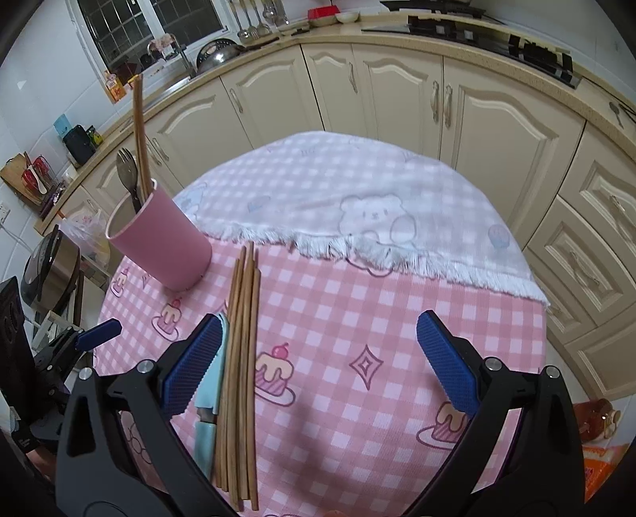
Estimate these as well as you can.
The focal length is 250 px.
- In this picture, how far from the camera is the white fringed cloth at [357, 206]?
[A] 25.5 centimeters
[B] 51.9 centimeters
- A
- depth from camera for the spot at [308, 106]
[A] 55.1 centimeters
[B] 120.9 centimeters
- B
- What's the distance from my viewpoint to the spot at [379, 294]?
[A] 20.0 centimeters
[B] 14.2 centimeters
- A
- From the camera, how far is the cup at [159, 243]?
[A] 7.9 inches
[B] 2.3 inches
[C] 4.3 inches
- A
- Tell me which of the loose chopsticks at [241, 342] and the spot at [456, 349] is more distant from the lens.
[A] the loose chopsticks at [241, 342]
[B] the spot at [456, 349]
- A
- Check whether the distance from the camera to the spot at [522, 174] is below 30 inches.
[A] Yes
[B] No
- A
